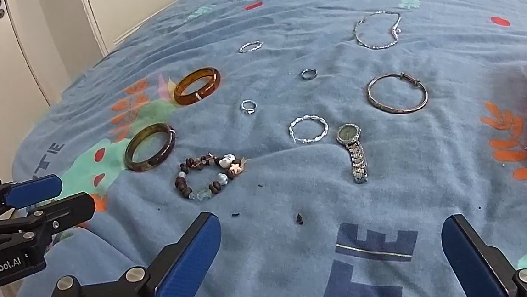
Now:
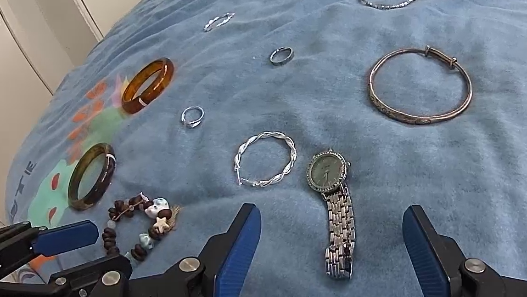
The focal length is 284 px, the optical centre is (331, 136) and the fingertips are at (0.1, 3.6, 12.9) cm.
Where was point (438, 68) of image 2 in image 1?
[407, 85]
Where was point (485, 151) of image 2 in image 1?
[433, 123]
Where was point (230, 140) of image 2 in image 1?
[281, 120]
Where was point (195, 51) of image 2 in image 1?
[237, 65]
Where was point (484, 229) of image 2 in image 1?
[434, 155]
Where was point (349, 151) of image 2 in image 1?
[359, 124]
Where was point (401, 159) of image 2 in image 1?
[388, 127]
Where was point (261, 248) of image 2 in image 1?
[312, 171]
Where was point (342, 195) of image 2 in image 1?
[357, 145]
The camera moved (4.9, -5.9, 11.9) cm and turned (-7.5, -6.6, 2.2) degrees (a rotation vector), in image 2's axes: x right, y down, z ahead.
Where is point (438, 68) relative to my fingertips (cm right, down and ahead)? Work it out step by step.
Same point in image 1: (407, 85)
Lens distortion: small
Without the rotation = (407, 85) rotated by (7.5, 6.6, -2.2) degrees = (444, 39)
Disparity in y = 39 - 68 = -29 px
Pixels from centre = 39 - 136 = -97 px
Depth = (focal length * move down - pixels from centre * move ahead) / disparity = (284 * (-5.9) - (-97) * 11.9) / (-29) = (-1675.6 - (-1154.3)) / (-29) = -521.3 / (-29) = 18.0 cm
Right of the camera ≈ 7.3 cm
Down from the camera ≈ -4.6 cm
Offset = (right, down, depth) - fingertips = (7.3, -4.6, 18.0) - (0.1, 3.6, 12.9) = (7.2, -8.2, 5.1) cm
Is that point where the fingertips would close? no
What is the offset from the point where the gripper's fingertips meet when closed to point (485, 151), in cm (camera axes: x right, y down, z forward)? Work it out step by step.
Same point in image 1: (433, 123)
Lens distortion: large, but it mostly cancels out here
Without the rotation = (433, 123) rotated by (7.5, 6.6, -2.2) degrees = (472, 79)
Disparity in y = 79 - 151 = -72 px
Pixels from centre = 79 - 136 = -57 px
Depth = (focal length * move down - pixels from centre * move ahead) / disparity = (284 * (-5.9) - (-57) * 11.9) / (-72) = (-1675.6 - (-678.3)) / (-72) = -997.3 / (-72) = 13.9 cm
Right of the camera ≈ 8.4 cm
Down from the camera ≈ 0.8 cm
Offset = (right, down, depth) - fingertips = (8.4, 0.8, 13.9) - (0.1, 3.6, 12.9) = (8.3, -2.8, 1.0) cm
Is that point where the fingertips would close? no
